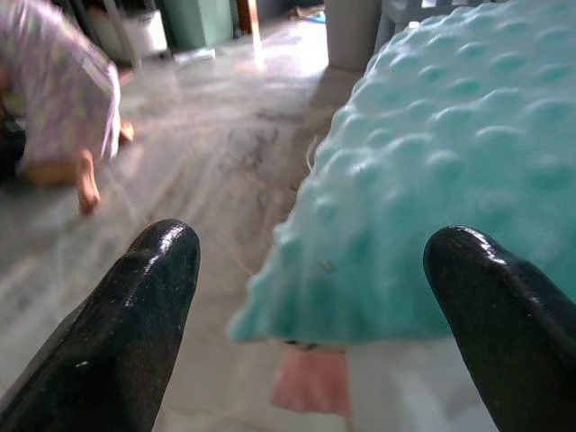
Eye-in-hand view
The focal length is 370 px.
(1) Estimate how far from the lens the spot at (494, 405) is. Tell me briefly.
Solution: In camera coordinates, the spot at (494, 405) has a depth of 2.9 in.
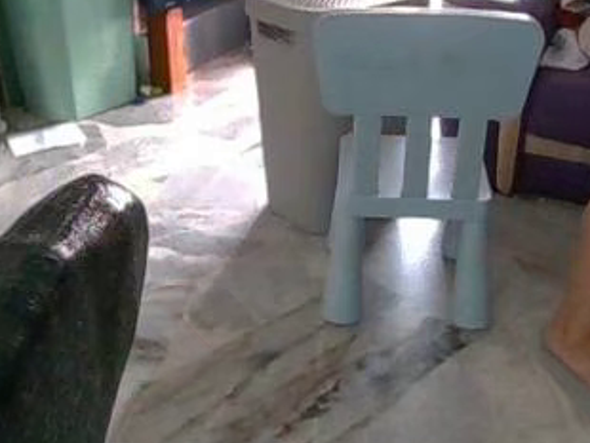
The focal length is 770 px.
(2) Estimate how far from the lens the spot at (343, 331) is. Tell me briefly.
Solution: In camera coordinates, the spot at (343, 331) has a depth of 62.5 in.
